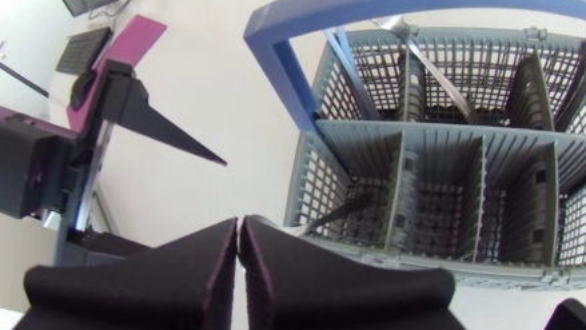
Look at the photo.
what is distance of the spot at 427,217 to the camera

around 9.4 in

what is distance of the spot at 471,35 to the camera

around 6.9 in

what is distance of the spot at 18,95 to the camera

around 71.1 in

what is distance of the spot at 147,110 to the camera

around 6.7 in

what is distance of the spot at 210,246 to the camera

around 2.8 in

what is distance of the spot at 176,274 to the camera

around 2.0 in

